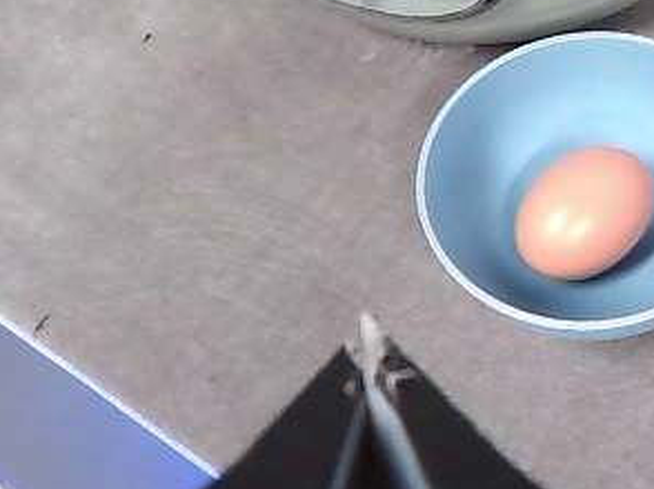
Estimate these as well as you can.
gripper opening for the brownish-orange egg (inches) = 1.7
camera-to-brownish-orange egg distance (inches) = 14.3
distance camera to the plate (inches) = 15.4
